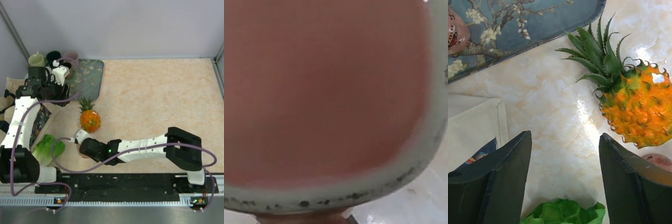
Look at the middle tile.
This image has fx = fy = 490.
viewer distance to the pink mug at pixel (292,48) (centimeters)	8.6
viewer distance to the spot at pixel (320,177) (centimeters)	8.8
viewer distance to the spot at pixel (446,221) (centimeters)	19.1
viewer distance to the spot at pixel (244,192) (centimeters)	8.7
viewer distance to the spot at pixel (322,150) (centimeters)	8.8
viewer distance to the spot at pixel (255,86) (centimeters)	8.5
